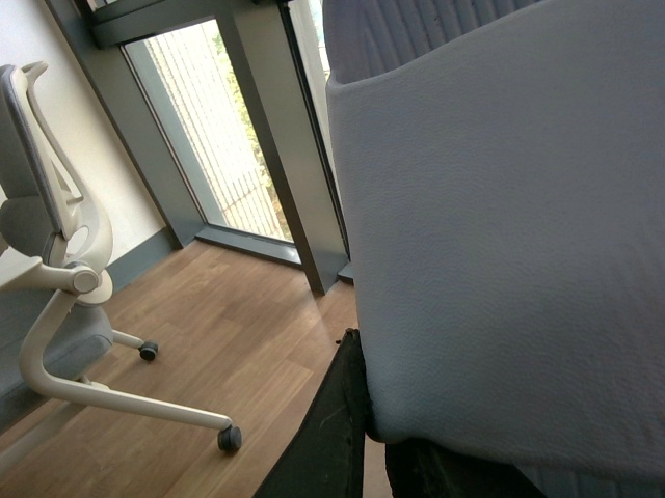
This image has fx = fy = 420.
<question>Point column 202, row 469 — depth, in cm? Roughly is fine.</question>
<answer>85cm</answer>
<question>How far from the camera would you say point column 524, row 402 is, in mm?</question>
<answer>67mm</answer>
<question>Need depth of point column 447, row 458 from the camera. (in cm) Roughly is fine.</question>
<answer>6cm</answer>
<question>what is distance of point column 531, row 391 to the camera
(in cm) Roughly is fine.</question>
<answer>7cm</answer>
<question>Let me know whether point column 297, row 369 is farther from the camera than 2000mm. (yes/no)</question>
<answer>no</answer>
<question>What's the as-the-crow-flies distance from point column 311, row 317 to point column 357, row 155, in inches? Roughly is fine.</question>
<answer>43in</answer>
